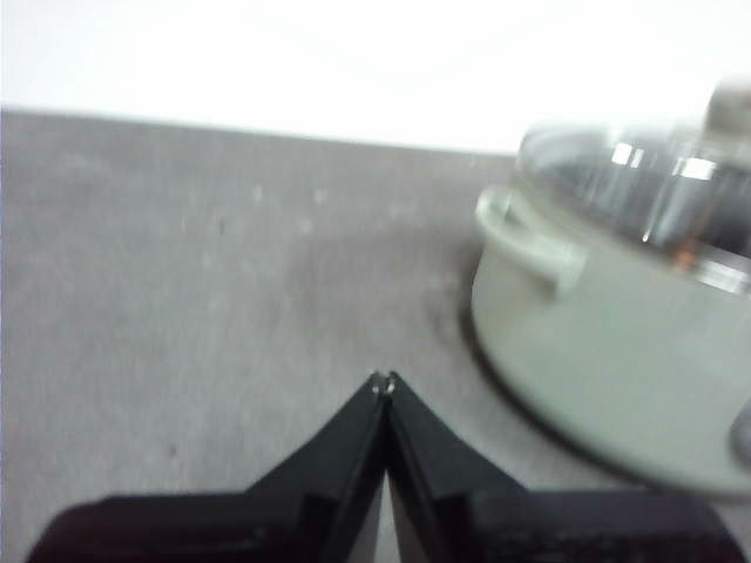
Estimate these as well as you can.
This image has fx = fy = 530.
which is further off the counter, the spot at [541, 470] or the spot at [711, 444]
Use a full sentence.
Of the spot at [541, 470] and the spot at [711, 444], the spot at [711, 444] is higher.
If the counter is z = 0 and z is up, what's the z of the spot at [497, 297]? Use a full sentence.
The spot at [497, 297] is 6.5 cm above the counter.
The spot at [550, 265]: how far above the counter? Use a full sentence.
The spot at [550, 265] is 11.7 cm above the counter.
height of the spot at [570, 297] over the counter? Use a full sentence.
The spot at [570, 297] is 10.0 cm above the counter.
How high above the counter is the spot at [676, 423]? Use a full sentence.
Measured up from the counter, the spot at [676, 423] is at 6.0 cm.
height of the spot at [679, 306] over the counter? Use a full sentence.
Measured up from the counter, the spot at [679, 306] is at 12.1 cm.
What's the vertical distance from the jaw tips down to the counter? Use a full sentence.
The fingertips are 15.0 cm off the counter.
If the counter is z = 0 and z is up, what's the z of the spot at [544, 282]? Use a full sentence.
Relative to the counter, the height of the spot at [544, 282] is 10.0 cm.
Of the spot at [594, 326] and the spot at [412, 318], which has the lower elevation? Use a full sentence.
The one that's lower is the spot at [412, 318].
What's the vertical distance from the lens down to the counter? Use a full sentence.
The camera is 24.3 cm above the counter.
